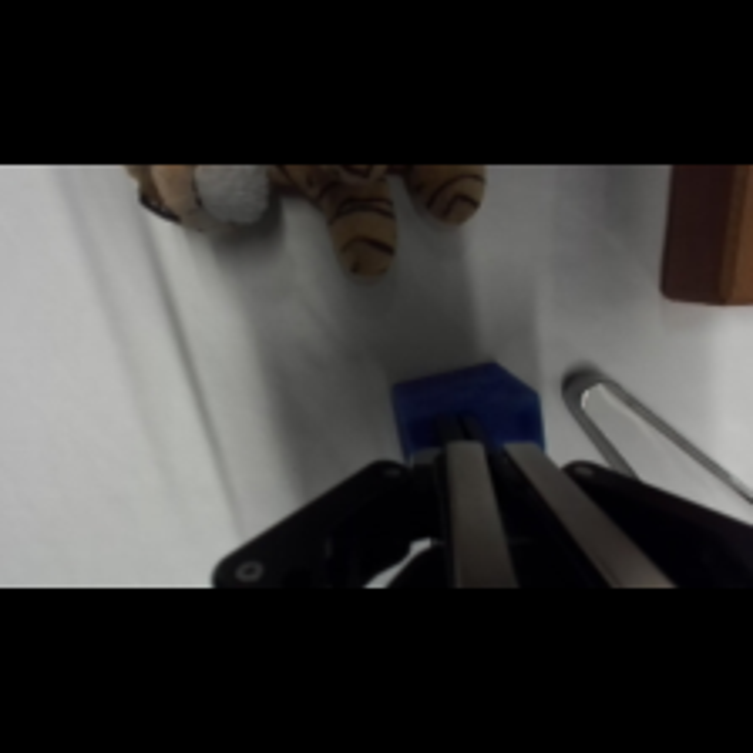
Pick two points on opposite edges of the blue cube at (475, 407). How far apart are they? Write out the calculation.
Physical span ~ 5.7 cm
Endpoints: (396, 414), (540, 402)
Apparent span = sqrt((540 - 396)**2 + (414 - 402)**2) = 144 px
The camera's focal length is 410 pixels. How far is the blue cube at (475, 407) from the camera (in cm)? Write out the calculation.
Depth = focal length * physical span / apparent span = 410 * 5.7 / 144 = 16.2 cm
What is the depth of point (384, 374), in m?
0.21
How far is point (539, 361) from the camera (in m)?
0.21
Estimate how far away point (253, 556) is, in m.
0.08
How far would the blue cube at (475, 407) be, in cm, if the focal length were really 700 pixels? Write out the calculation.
Depth = focal length * physical span / apparent span = 700 * 5.7 / 144 = 27.7 cm
